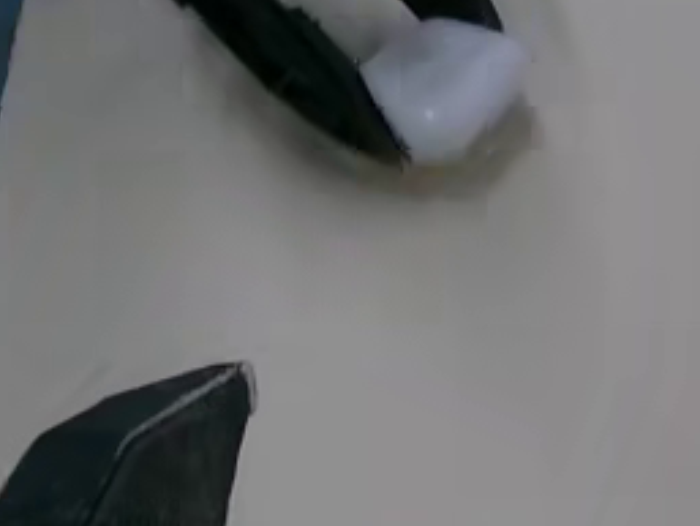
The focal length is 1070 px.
[request] need distance point (x=573, y=412) to point (x=382, y=301)
Options: 6.2 cm | 2.3 cm | 3.7 cm | 1.4 cm
[reply] 6.2 cm
[request] Where along the depth axis is point (x=390, y=66), counting from the camera?
Options: 58.7 cm | 31.2 cm
[reply] 31.2 cm
[request] At what distance from the camera does point (x=314, y=44) appear?
Options: 19.8 cm | 30.1 cm
[reply] 30.1 cm
